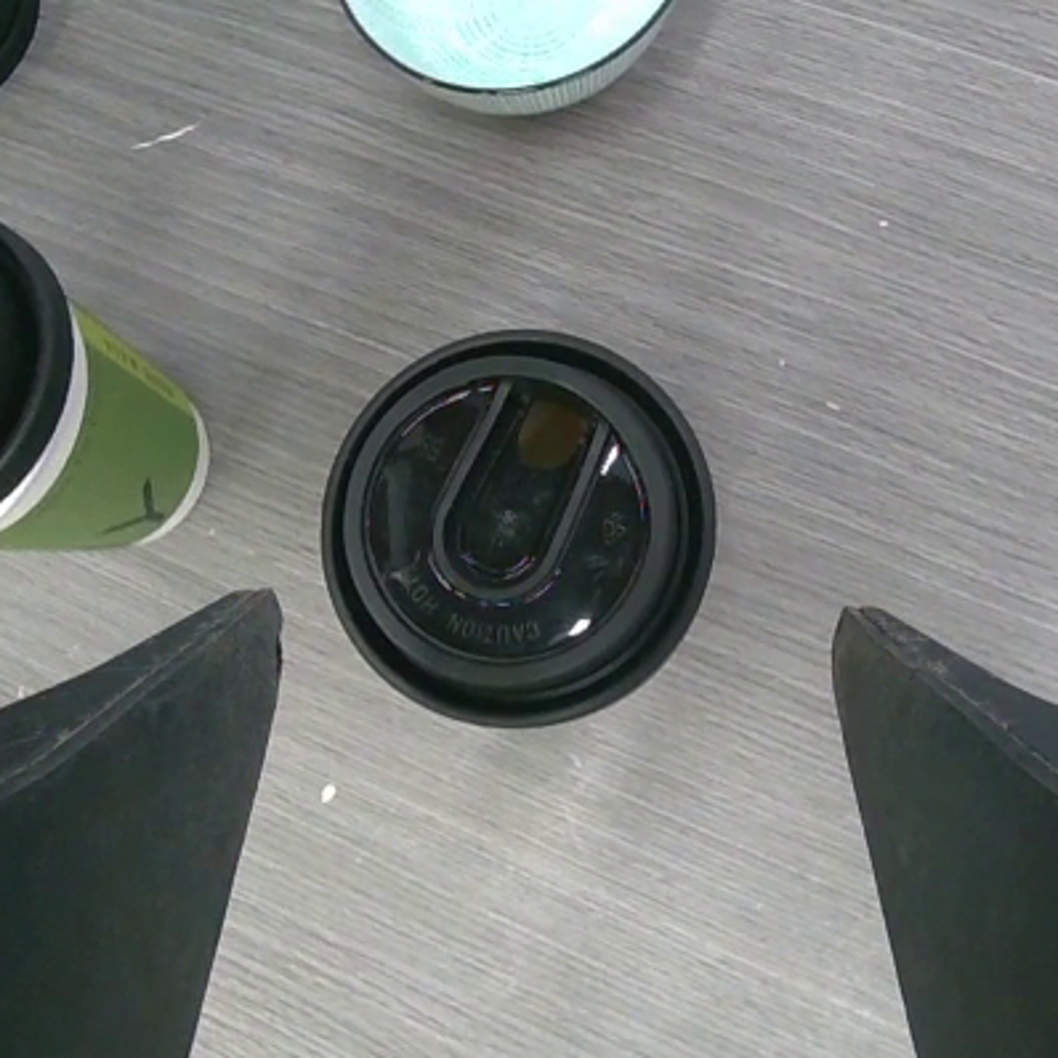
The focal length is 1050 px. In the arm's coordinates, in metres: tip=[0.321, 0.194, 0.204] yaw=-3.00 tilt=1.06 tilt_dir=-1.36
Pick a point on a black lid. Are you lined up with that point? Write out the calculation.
Black lid: pixel (522, 495)
Spot straight below the gripper: (593, 653)
Error right in the picture ~ -0.014 m
Error up in the picture ~ 0.033 m
Picture right, in the arm's axes = (cos(yaw), sin(yaw)) = (cos(-3.00), sin(-3.00)) = (-0.990, -0.141)
Picture up, in the arm's axes = (-sin(yaw), cos(yaw)) = (0.141, -0.990)
Move = error right * picture right + error up * picture up = -0.014 * (-0.990, -0.141) + 0.033 * (0.141, -0.990) = (0.019, -0.031) m
New position = tip + move = (0.321, 0.194) + (0.019, -0.031) = (0.340, 0.163) m
Distance to move = sqrt(0.019**2 + (-0.031)**2) = 0.036 m
Lined up (within 0.02 m)? 0.036 >= 0.02, so no
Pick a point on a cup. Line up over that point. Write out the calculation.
Cup: pixel (1, 421)
Spot straight below the gripper: (593, 653)
Error right in the picture ~ -0.139 m
Error up in the picture ~ 0.053 m
Picture right, in the arm's axes = (cos(yaw), sin(yaw)) = (cos(-3.00), sin(-3.00)) = (-0.990, -0.141)
Picture up, in the arm's axes = (-sin(yaw), cos(yaw)) = (0.141, -0.990)
Move = error right * picture right + error up * picture up = -0.139 * (-0.990, -0.141) + 0.053 * (0.141, -0.990) = (0.145, -0.033) m
New position = tip + move = (0.321, 0.194) + (0.145, -0.033) = (0.466, 0.161) m
Distance to move = sqrt(0.145**2 + (-0.033)**2) = 0.149 m
Already lined up (within 0.02 m)? 0.149 >= 0.02, so no
